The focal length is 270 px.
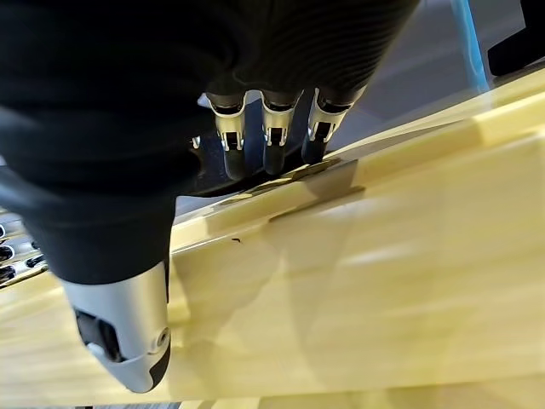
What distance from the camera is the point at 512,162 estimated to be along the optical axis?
0.253ft

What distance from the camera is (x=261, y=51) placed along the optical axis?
0.202 feet

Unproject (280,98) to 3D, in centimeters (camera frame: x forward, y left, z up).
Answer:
(12.4, -1.0, 5.5)

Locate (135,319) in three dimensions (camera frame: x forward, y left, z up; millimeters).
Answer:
(80, 37, -30)

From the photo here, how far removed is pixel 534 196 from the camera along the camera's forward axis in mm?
77

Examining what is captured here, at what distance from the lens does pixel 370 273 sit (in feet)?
0.31

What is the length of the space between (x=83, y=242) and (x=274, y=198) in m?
0.06

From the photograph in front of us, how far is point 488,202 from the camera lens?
0.08 m

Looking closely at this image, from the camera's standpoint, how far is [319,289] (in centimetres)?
10.3

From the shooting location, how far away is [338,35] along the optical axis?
0.06 metres

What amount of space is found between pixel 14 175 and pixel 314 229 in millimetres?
82

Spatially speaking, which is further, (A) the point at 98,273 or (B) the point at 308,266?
(B) the point at 308,266

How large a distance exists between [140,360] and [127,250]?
0.05 metres

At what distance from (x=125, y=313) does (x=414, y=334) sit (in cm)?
9.7

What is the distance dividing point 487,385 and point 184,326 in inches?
4.69

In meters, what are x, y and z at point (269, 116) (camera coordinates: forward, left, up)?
(0.142, -0.005, 0.054)

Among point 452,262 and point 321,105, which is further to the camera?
point 321,105

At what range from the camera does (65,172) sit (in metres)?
0.05

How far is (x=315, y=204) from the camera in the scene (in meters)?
0.10

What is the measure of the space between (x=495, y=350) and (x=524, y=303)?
0.02 m
